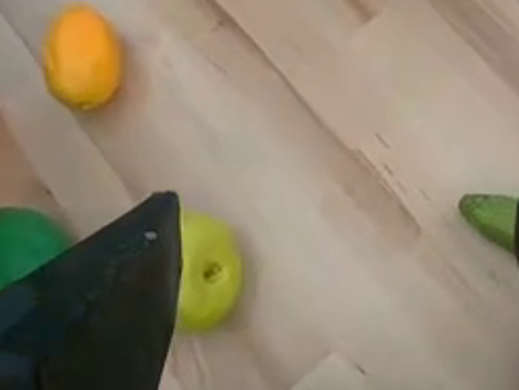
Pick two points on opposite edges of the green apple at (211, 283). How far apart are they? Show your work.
Physical span ~ 6.6 cm
Edges: (210, 328), (213, 218)
Span in pixels = sqrt((213 - 210)**2 + (328 - 218)**2) = 110 px
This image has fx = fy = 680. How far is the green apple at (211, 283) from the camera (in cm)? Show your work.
Depth = focal length * physical span / span in pixels = 680 * 6.6 / 110 = 40.8 cm
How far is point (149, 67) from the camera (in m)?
0.512
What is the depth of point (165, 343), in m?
0.095
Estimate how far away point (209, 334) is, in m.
0.442
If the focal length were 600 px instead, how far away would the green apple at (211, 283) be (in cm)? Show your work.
Depth = focal length * physical span / span in pixels = 600 * 6.6 / 110 = 36.0 cm
